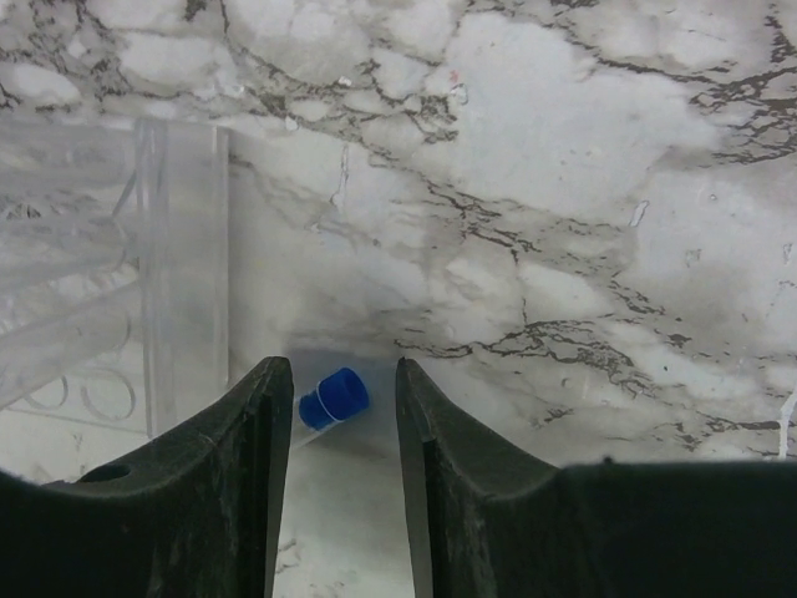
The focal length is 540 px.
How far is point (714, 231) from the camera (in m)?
0.129
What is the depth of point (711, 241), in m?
0.129
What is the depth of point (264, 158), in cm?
14.4
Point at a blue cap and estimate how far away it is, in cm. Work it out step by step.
Pixel: (338, 398)
Edge pixels: (302, 418), (362, 383)
Size in pixels = √((362 - 302)² + (418 - 383)²) = 69 px
Actual size ≈ 2.0 cm
Distance = focal length · actual size / size in pixels = 540 · 2.0 / 69 = 15.7 cm
